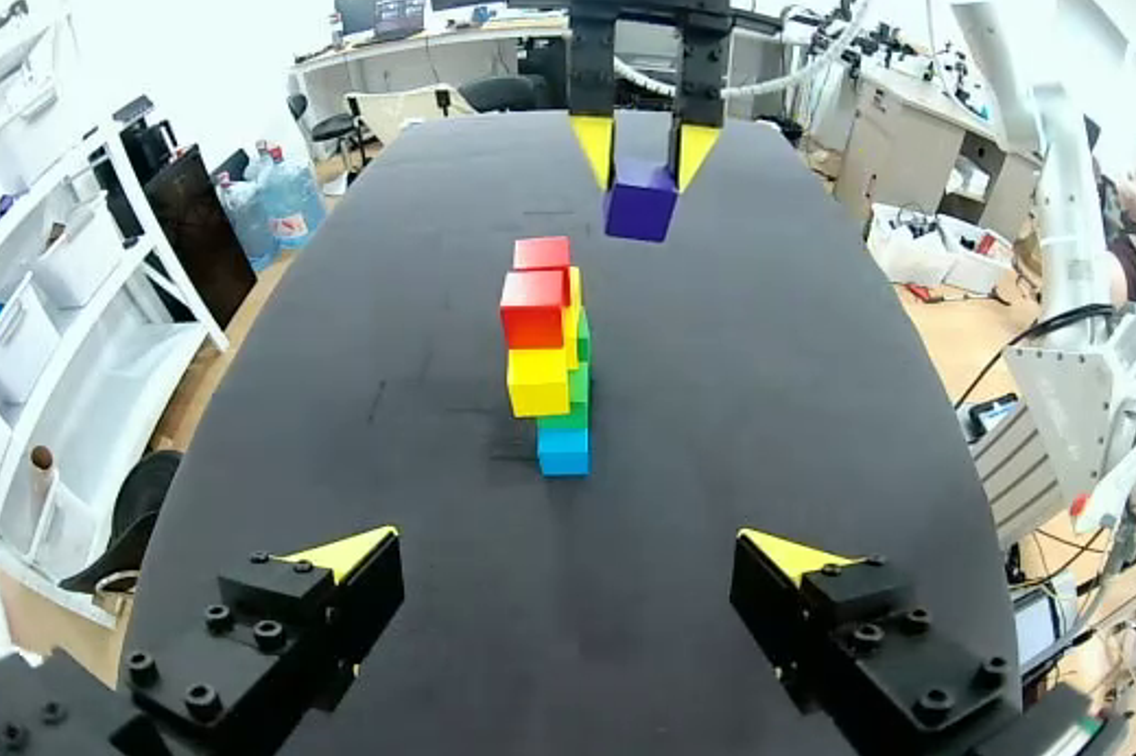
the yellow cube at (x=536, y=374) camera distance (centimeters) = 23
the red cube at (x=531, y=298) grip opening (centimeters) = 3
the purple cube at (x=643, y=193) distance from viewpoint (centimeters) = 20
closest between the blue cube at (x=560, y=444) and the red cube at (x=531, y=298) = red cube
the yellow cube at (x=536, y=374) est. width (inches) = 1
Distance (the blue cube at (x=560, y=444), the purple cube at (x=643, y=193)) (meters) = 0.15
